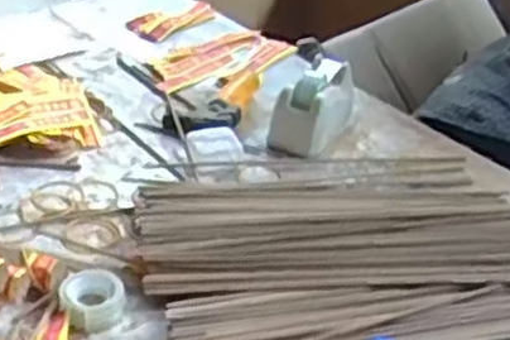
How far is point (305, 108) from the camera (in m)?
0.869
